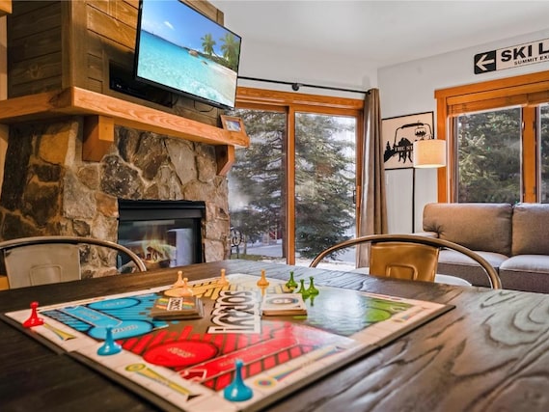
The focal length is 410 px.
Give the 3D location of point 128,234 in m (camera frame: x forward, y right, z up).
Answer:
(2.79, -0.99, -0.20)

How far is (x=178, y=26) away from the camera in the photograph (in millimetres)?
2519

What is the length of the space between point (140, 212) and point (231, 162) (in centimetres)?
88

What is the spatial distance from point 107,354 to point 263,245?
3731mm

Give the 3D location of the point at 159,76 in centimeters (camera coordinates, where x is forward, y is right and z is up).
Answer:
(247, -69, 78)

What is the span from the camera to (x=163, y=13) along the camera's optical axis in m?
2.38

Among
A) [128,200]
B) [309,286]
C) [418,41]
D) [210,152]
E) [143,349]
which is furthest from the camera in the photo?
[418,41]

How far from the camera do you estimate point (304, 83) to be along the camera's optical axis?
174 inches

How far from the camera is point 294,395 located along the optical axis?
0.46 m

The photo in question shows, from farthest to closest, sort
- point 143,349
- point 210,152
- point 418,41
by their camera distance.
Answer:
point 418,41 → point 210,152 → point 143,349

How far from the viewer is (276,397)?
45cm

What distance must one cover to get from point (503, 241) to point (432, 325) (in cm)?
326

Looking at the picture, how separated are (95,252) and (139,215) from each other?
42cm

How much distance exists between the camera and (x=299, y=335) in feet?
2.14

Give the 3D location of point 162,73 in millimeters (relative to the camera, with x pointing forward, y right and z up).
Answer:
(2490, -682, 805)

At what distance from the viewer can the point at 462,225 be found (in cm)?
370

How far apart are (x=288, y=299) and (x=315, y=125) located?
3.92 metres

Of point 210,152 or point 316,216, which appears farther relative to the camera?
point 316,216

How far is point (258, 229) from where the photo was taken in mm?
4263

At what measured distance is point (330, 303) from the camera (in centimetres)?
88

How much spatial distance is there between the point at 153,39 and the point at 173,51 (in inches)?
7.2

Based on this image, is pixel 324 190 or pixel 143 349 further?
pixel 324 190

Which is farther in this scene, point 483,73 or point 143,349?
point 483,73
